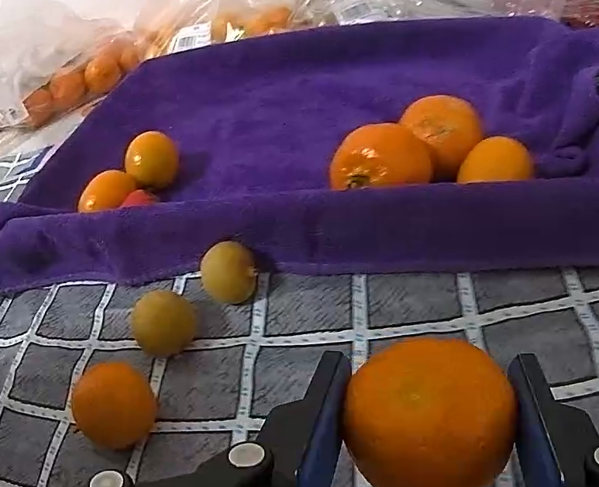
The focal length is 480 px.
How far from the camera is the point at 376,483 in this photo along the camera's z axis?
0.097 metres

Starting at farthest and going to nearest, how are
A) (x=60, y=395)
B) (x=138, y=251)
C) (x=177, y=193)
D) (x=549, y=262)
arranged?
1. (x=177, y=193)
2. (x=138, y=251)
3. (x=60, y=395)
4. (x=549, y=262)

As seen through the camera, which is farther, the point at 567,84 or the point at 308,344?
the point at 567,84

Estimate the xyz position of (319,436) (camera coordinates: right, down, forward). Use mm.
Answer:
(2, 37, 87)

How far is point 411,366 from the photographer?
98mm

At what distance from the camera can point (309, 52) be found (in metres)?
0.340

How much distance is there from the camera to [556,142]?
0.215m

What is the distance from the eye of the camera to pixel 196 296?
0.694 ft

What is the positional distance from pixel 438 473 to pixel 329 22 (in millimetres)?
351

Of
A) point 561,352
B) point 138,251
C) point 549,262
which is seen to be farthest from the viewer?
point 138,251

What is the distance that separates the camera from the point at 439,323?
0.561ft

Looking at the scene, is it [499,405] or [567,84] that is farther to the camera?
[567,84]

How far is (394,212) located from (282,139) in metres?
0.129

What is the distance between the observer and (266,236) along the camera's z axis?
196mm

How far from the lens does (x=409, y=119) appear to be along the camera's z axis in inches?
8.47

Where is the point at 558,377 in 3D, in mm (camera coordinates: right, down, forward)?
(84, 46, 137)

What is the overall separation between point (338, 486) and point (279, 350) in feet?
0.196

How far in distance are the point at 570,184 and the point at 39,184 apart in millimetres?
284

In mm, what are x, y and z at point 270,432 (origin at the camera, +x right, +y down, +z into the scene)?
(-7, 36, 88)

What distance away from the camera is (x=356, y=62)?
0.332 meters

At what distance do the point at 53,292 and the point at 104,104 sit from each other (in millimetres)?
155

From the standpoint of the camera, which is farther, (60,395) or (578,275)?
(60,395)

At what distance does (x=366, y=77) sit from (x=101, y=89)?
292mm
